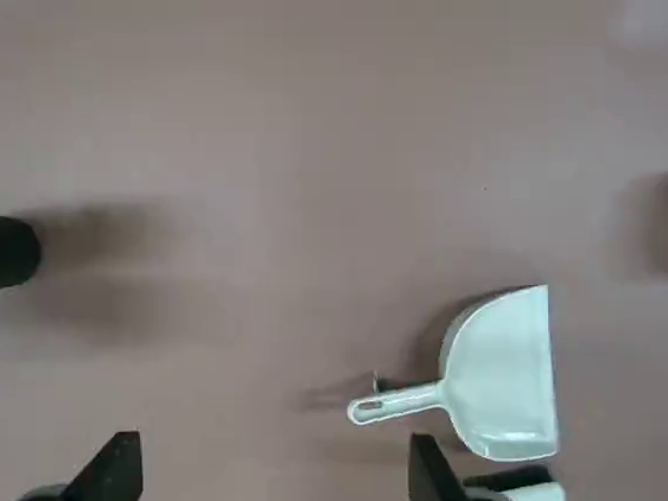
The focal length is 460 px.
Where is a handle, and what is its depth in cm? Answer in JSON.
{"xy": [418, 398], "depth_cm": 57.3}
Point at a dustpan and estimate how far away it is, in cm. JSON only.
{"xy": [495, 388], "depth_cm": 63.2}
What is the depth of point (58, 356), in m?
0.633
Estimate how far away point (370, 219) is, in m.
0.611
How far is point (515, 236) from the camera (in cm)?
61.2
